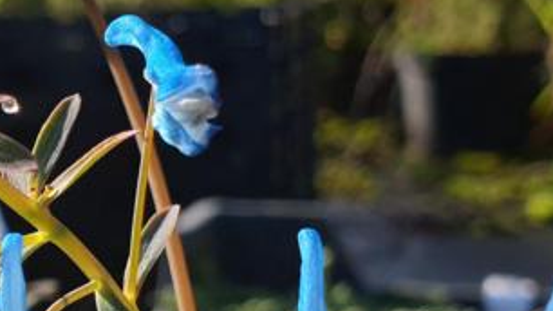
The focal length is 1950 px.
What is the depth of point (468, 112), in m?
1.331
